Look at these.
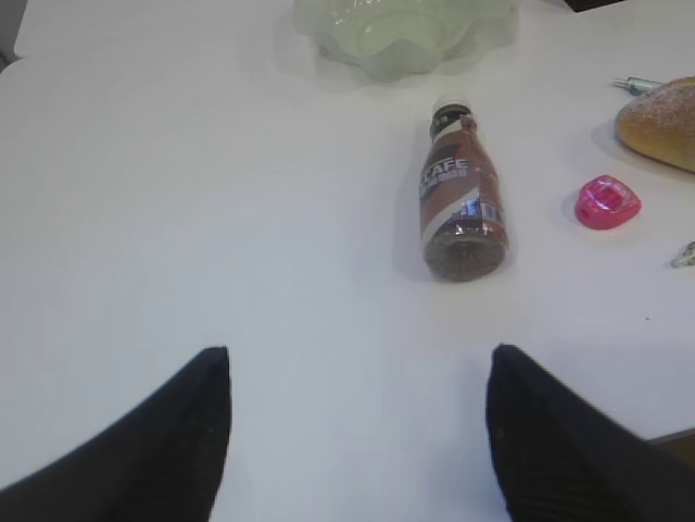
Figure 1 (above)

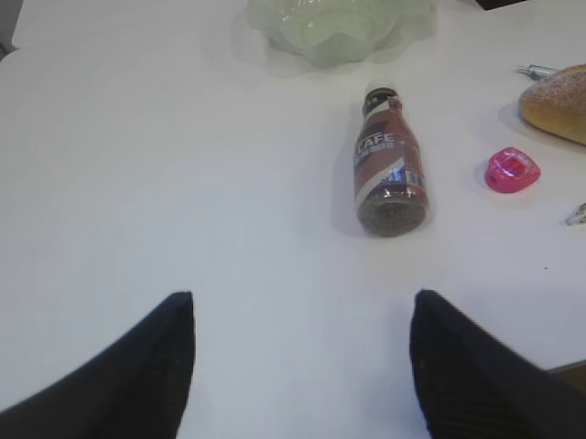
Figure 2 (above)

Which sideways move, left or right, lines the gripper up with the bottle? Right.
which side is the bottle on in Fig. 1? Right.
